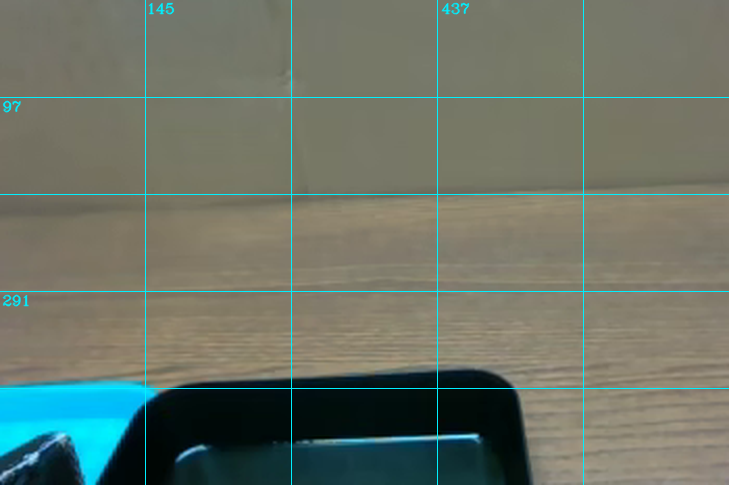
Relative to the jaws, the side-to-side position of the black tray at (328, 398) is 0.039 m left.
